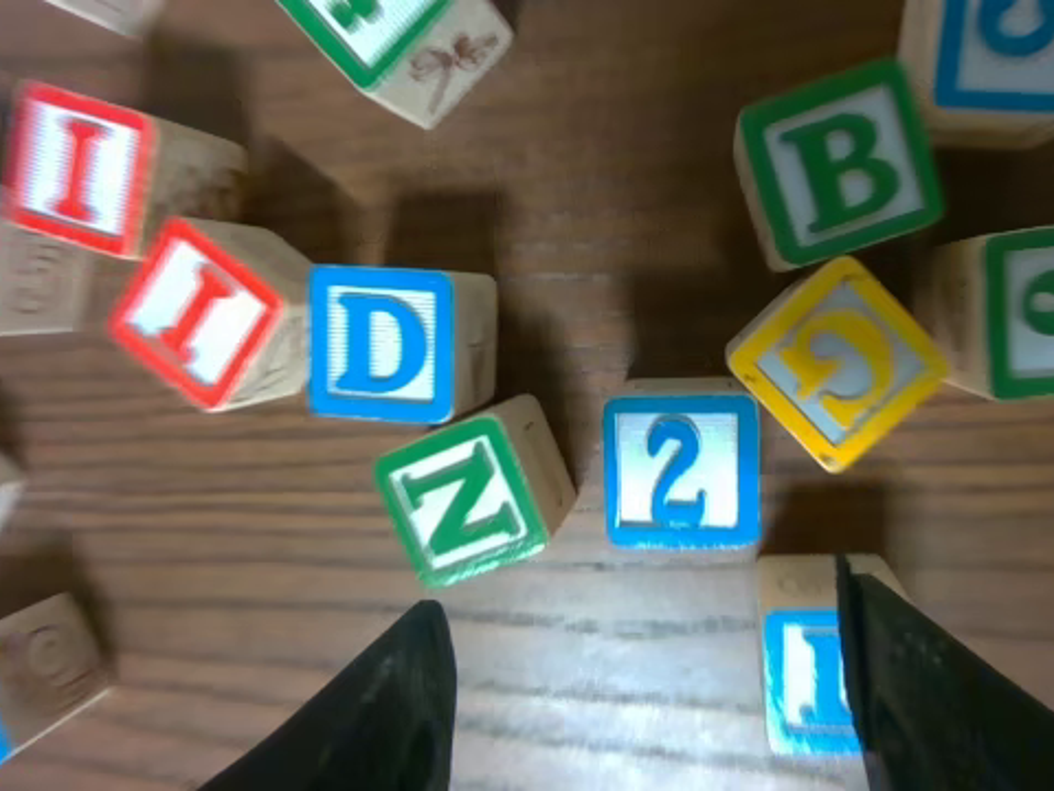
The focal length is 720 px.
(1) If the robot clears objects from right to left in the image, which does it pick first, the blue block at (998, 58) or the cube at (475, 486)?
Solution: the blue block
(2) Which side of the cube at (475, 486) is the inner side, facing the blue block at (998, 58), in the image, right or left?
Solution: right
